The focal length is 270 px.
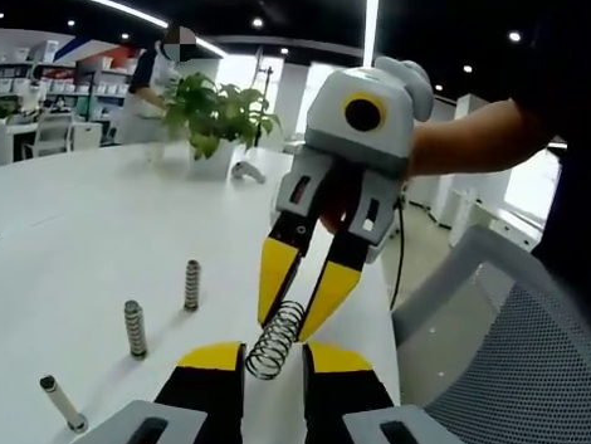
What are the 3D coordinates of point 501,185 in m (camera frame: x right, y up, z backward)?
(3.395, 0.587, -3.384)

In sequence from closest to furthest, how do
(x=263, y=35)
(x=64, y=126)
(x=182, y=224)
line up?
(x=182, y=224) → (x=64, y=126) → (x=263, y=35)

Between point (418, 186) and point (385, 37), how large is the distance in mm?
2966

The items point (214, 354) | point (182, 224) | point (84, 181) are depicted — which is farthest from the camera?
point (84, 181)

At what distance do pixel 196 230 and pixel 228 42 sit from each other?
5.430m

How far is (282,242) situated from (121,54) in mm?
5671

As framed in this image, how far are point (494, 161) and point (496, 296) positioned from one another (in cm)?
17.3

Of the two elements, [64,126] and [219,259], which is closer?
[219,259]

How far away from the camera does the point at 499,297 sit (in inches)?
8.37

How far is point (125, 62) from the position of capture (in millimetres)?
3634

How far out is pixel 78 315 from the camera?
18.5 centimetres

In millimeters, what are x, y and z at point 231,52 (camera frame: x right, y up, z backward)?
(-1276, 3528, -4593)

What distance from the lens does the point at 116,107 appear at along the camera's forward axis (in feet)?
11.855

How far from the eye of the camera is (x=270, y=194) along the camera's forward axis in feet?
2.482

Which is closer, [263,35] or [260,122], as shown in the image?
[260,122]

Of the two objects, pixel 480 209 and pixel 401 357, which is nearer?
pixel 401 357

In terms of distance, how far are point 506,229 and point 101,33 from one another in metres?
6.863

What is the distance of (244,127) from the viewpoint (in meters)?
0.789

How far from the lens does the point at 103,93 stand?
133.08 inches

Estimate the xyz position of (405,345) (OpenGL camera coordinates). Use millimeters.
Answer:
(147, -162, -304)

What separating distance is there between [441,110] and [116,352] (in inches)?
229.84

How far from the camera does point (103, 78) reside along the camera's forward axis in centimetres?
329.0

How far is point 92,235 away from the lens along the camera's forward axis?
0.321 meters
